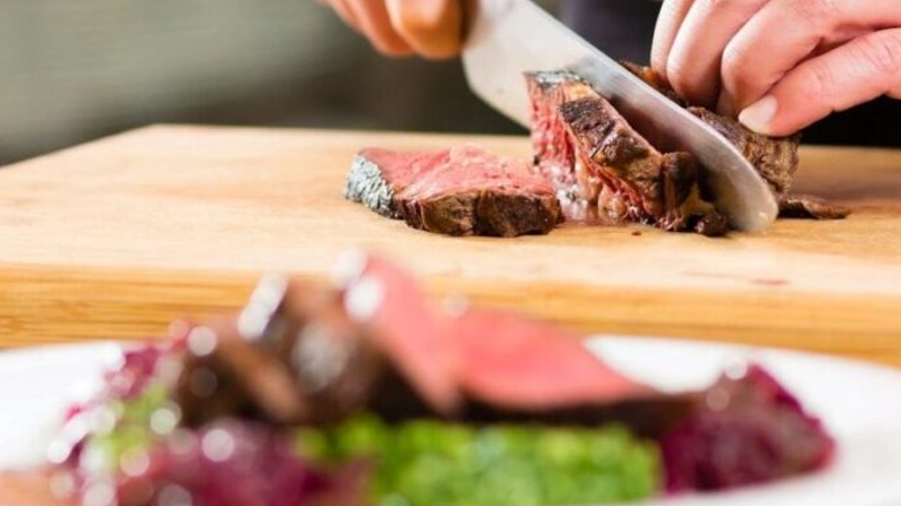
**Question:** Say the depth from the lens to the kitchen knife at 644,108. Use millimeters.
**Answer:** 1331 mm or so.

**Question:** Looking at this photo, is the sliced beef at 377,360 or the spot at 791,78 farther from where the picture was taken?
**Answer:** The spot at 791,78, by depth.

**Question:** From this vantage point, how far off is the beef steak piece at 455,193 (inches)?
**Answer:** Looks like 50.5 in.

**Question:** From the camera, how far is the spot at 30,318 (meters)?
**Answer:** 1.220 m or so.

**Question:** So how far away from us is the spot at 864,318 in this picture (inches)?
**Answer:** Estimated at 45.6 in.

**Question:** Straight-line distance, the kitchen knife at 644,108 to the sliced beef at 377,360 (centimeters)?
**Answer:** Straight line: 38.1 cm.

